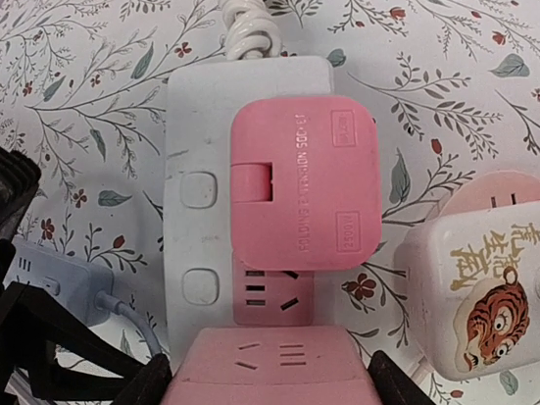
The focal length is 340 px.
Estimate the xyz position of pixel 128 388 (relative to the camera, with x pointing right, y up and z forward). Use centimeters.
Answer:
(-3.6, -4.7, 7.1)

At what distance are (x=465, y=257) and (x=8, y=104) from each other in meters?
0.420

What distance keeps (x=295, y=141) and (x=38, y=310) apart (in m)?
0.134

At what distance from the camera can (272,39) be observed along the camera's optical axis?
0.515 ft

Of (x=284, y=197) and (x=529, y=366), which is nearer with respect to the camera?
(x=284, y=197)

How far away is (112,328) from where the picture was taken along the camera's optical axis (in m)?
0.210

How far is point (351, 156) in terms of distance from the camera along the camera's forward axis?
109 mm

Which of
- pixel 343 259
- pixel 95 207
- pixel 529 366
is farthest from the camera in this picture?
pixel 95 207

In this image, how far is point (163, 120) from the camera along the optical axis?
0.741ft

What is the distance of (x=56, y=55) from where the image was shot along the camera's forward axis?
27.2 centimetres

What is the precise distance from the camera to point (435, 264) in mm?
95

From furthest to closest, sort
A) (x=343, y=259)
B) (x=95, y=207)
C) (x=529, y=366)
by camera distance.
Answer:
(x=95, y=207), (x=529, y=366), (x=343, y=259)

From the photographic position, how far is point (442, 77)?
0.612ft

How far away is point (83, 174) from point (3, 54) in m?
0.270

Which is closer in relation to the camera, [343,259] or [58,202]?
[343,259]

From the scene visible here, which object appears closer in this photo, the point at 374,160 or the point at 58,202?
the point at 374,160

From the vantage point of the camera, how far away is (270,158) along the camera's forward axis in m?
0.113

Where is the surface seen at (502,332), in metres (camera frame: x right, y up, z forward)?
(0.075, -0.042, 0.085)

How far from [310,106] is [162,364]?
95 mm

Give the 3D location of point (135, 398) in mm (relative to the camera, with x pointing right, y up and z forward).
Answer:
(-32, -48, 67)

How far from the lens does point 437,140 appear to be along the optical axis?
18.2 centimetres

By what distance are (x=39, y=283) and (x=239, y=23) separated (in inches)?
8.59

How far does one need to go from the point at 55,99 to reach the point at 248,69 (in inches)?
9.28
